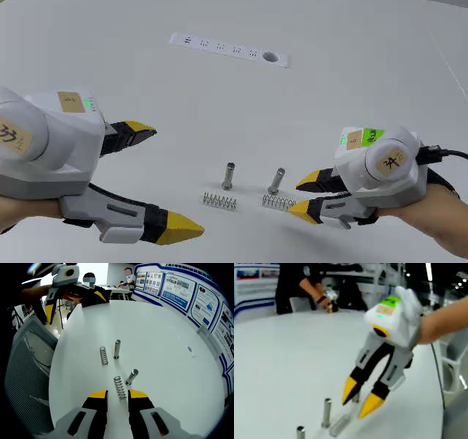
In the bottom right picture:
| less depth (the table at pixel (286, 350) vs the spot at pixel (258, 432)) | the spot at pixel (258, 432) |
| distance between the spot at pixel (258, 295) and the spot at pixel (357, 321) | 1728 millimetres |
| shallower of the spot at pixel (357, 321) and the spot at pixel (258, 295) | the spot at pixel (357, 321) |
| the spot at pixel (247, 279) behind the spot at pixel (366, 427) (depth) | 1635 millimetres |
